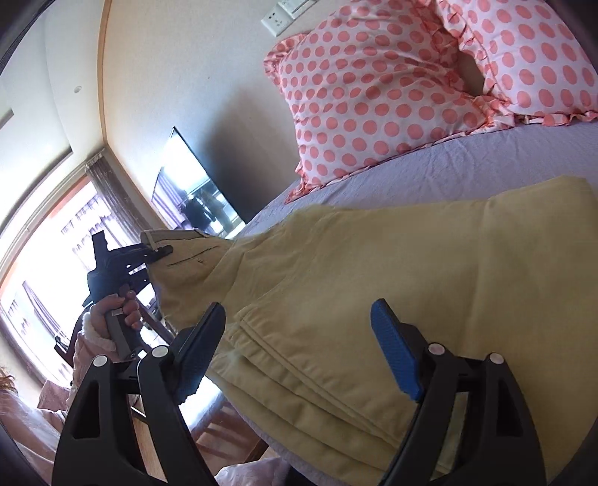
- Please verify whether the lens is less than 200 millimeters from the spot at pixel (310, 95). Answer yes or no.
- No
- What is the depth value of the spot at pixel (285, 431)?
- Roughly 10.9 centimeters
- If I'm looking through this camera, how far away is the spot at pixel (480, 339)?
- Roughly 8.6 centimeters
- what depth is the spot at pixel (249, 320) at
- Roughly 21.5 centimeters
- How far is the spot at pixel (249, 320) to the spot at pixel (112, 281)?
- Roughly 22.4 centimeters
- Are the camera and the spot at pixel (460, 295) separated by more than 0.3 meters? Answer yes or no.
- No
